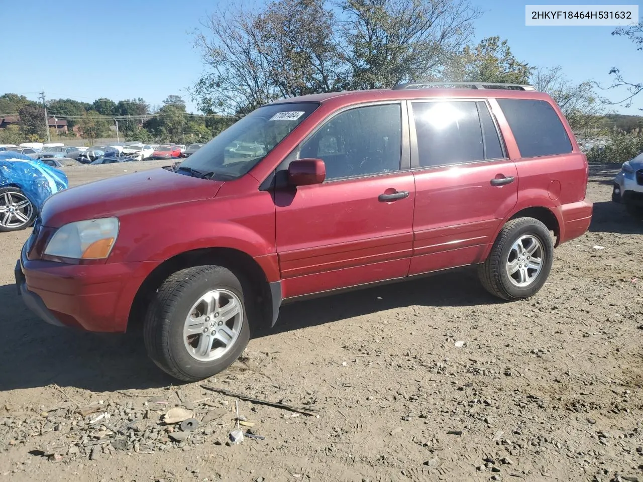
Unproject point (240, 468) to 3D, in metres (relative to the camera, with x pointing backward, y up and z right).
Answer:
(-2.67, -1.12, -0.40)

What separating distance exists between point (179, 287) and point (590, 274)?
15.2 feet

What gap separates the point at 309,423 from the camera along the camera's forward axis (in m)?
3.09

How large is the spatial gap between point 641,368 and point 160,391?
326 centimetres

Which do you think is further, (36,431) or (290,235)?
(290,235)

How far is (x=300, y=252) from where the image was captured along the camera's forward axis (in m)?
3.84

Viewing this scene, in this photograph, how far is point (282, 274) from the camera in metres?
3.81

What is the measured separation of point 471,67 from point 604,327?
701 inches

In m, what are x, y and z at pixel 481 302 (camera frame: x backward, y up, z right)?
(-5.13, -0.58, 1.51)

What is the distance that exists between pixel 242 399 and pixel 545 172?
3392 millimetres

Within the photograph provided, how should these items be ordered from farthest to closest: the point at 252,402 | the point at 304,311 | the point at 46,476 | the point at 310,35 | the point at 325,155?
the point at 310,35
the point at 304,311
the point at 325,155
the point at 252,402
the point at 46,476

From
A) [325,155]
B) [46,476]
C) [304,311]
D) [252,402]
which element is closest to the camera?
[46,476]

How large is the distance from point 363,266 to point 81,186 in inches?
91.2

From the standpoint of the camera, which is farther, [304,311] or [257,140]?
[304,311]

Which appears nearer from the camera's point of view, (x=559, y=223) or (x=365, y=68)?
(x=559, y=223)

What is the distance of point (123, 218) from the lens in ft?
10.9

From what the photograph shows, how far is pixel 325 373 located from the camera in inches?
146

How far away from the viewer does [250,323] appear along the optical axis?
398cm

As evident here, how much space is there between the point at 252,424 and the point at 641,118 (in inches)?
964

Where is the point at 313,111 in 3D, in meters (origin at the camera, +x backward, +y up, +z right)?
(-4.09, 0.98, -0.06)

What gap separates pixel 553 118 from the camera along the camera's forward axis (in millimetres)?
5238

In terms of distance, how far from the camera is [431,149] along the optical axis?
4.44 meters

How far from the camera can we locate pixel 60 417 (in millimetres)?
3133
